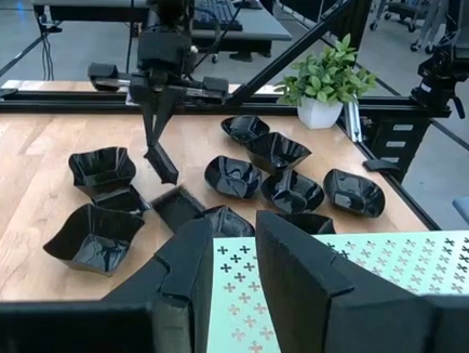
distance, fingertips to the small square plate @ column 162, row 166 (centimeters):
35
